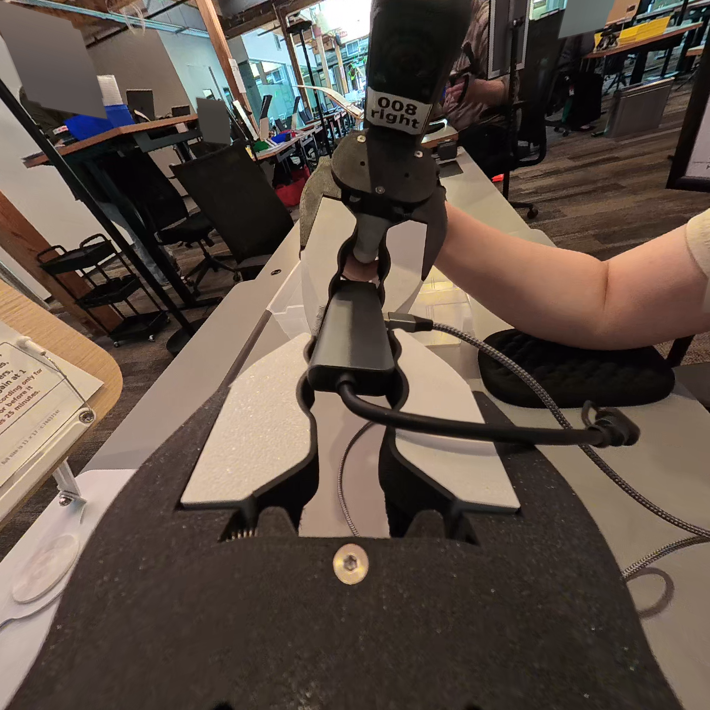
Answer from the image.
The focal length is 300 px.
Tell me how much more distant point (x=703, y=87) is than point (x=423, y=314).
Looks like 0.11 m.

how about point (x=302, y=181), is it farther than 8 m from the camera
no

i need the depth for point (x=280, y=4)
4.84 m or so.

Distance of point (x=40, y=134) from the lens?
1.30 m.

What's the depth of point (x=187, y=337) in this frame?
Roughly 2.04 m from the viewpoint.

